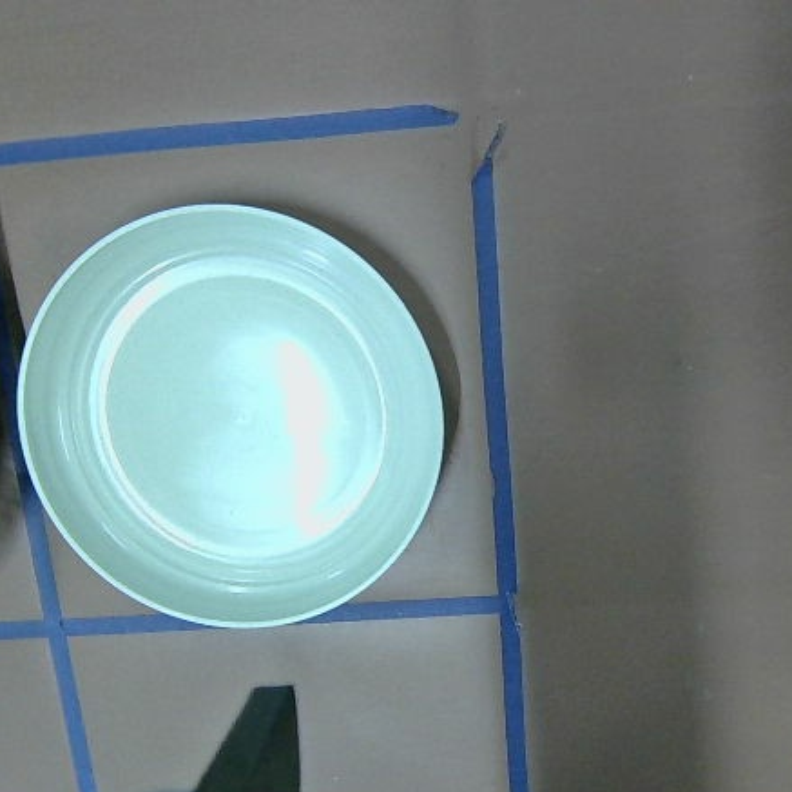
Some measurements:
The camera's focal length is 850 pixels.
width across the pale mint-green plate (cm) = 20
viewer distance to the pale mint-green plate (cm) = 41
